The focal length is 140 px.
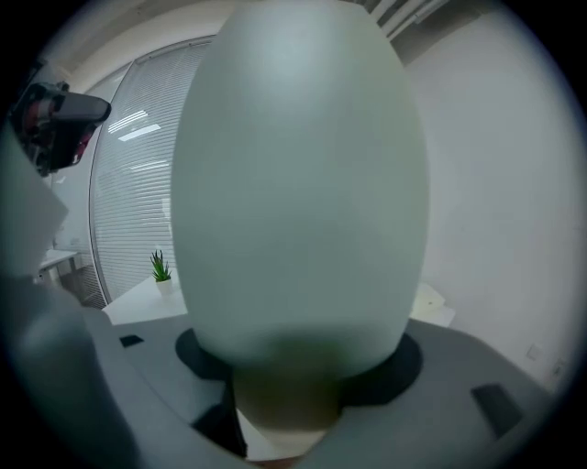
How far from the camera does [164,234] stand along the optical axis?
63.0 cm
